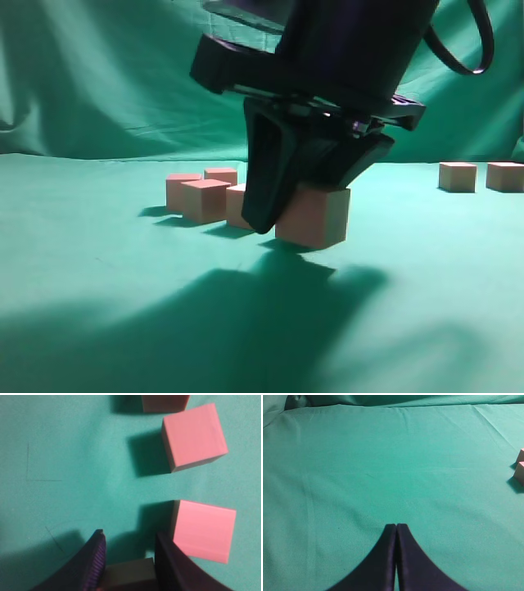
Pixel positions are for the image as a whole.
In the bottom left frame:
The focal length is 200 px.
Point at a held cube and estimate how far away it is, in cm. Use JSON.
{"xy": [130, 575], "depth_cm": 10.1}
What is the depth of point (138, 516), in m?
0.143
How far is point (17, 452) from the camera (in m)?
0.156
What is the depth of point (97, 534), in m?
0.108
